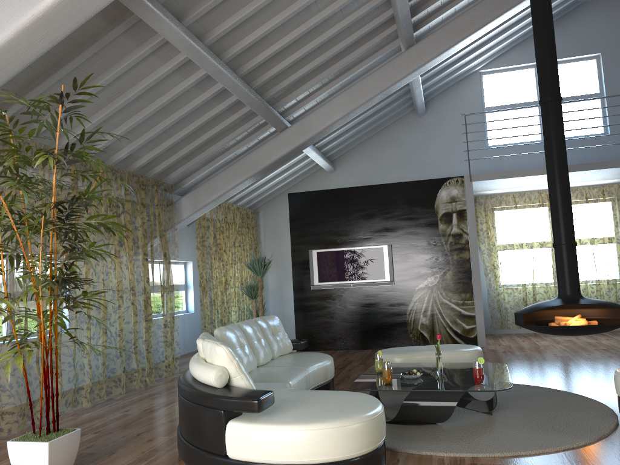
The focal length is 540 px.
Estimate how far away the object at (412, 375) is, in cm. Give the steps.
Endpoints: (400, 376), (422, 375)
True span ≈ 17.5 cm
Span in pixels = √((422 − 400)² + (376 − 375)²) = 22 px
Distance = focal length × true span ÷ span in pixels = 540 × 17.5 ÷ 22 = 429.5 cm
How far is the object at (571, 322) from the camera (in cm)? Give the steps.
Endpoints: (558, 323), (588, 323)
True span ≈ 32.3 cm
Span in pixels = 588 − 558 = 30 px
Distance = focal length × true span ÷ span in pixels = 540 × 32.3 ÷ 30 = 581.4 cm
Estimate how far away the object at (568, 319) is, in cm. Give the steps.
Endpoints: (554, 322), (587, 320)
True span ≈ 36.6 cm
Span in pixels = √((587 − 554)² + (322 − 320)²) = 33 px
Distance = focal length × true span ÷ span in pixels = 540 × 36.6 ÷ 33 = 598.9 cm
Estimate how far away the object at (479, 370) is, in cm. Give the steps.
Endpoints: (478, 357), (478, 384)
True span ≈ 20.1 cm
Span in pixels = 384 − 357 = 27 px
Distance = focal length × true span ÷ span in pixels = 540 × 20.1 ÷ 27 = 402.0 cm
